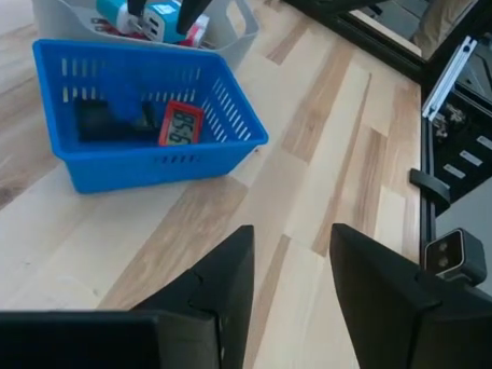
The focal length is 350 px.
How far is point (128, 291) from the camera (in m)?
0.225
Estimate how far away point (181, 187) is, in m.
0.291
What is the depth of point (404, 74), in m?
0.647
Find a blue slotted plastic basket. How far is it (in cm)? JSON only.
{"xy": [120, 73], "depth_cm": 29.1}
